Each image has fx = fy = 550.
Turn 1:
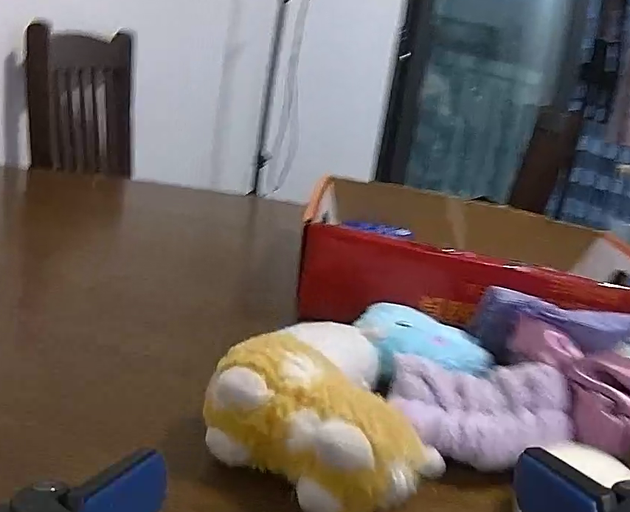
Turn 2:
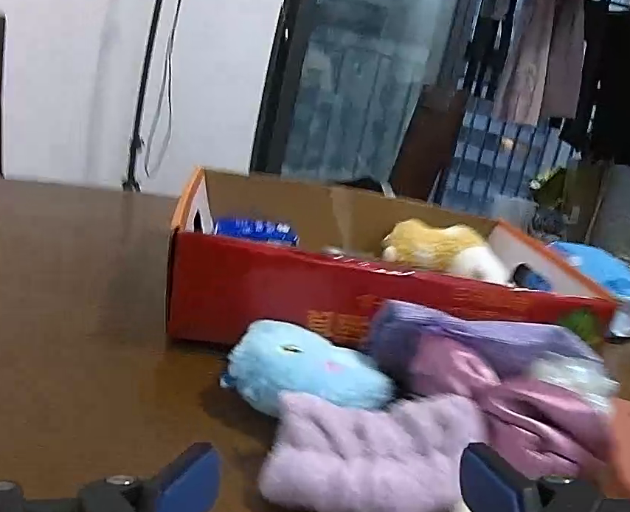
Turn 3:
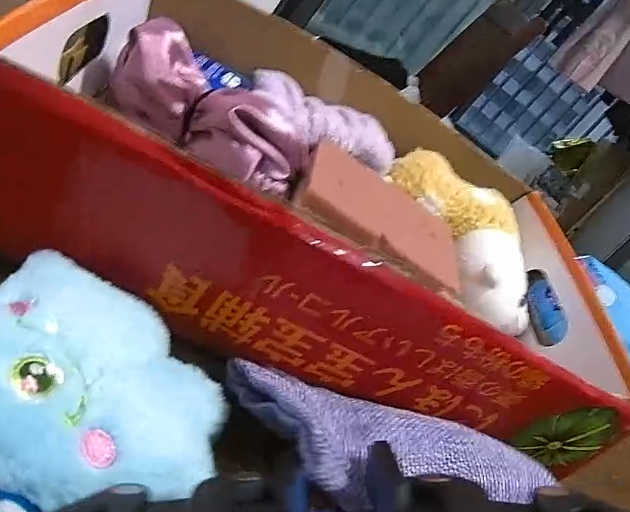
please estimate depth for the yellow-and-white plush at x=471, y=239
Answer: 32.9 centimeters.
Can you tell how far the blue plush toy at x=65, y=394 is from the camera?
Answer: It's 11.7 centimeters away.
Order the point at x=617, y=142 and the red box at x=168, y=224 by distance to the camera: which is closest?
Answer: The closer one is the red box at x=168, y=224.
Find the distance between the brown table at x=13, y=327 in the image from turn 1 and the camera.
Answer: Approximately 32.5 centimeters.
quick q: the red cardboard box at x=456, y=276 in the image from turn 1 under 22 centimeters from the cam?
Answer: no
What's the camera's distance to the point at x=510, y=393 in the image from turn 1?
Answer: The point at x=510, y=393 in the image from turn 1 sits about 25.7 centimeters away.
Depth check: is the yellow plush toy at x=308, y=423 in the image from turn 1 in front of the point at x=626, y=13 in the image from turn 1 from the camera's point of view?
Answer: yes
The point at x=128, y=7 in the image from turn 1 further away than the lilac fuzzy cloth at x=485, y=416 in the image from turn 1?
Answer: yes
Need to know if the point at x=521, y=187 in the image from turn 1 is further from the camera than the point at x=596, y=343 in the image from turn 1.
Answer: yes
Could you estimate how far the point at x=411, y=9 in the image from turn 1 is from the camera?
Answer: I'd say 182.7 centimeters.
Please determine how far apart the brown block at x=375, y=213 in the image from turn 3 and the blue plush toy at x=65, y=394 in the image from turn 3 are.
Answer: Roughly 19.9 centimeters in a straight line.
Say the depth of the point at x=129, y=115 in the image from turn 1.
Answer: About 114.3 centimeters from the camera.
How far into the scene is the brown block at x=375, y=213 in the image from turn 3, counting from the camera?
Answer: Depth: 28.6 centimeters.
